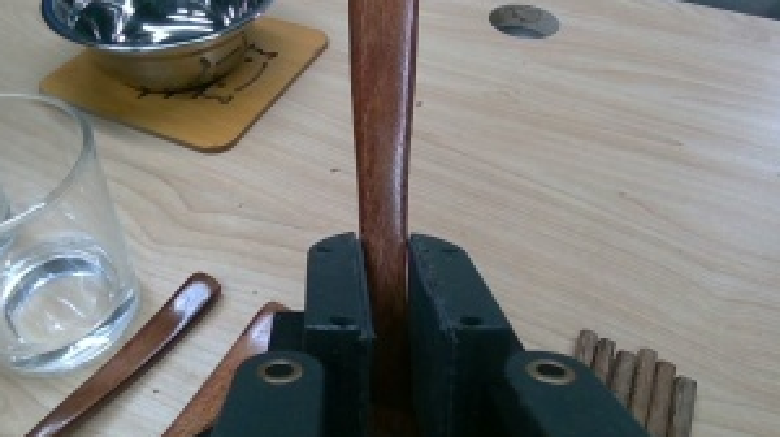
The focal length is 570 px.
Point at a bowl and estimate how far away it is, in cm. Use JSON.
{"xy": [157, 3], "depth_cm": 35.7}
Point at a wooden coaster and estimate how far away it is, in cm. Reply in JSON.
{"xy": [204, 118], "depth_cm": 32.2}
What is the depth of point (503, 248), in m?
0.26
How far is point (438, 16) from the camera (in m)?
0.41
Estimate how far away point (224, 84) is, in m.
0.34
